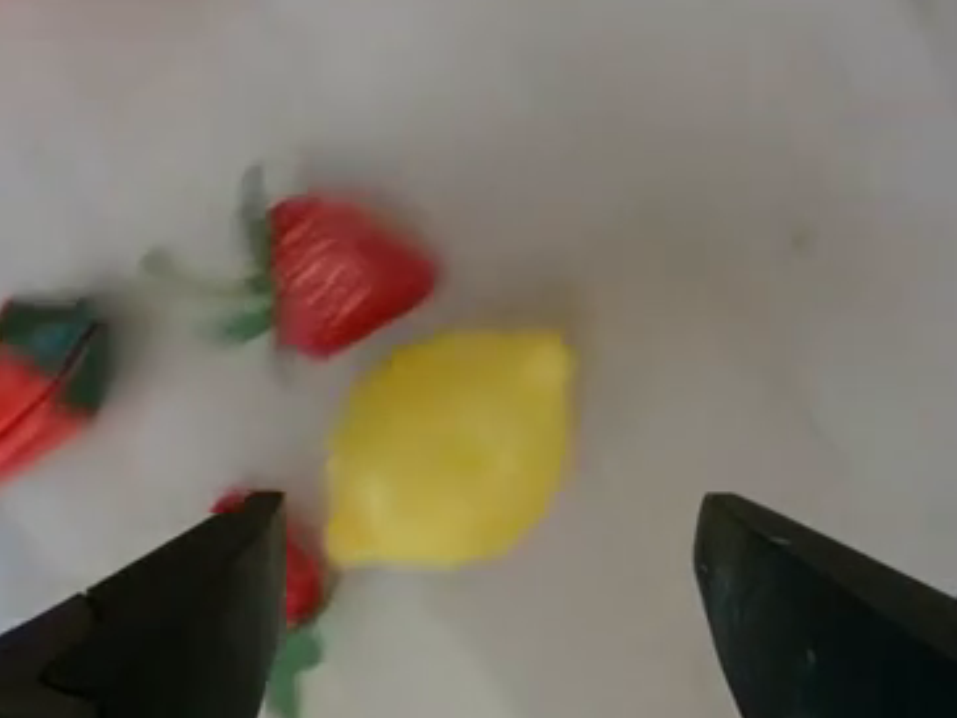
If I tell someone standing where the camera is to look left of the yellow pear-shaped toy to find the red pepper @ (19,401), is that correct advice?
yes
To correct an aim that landed on the yellow pear-shaped toy when the red pepper @ (19,401) was the target, which way in the image should it move, left or right?
left
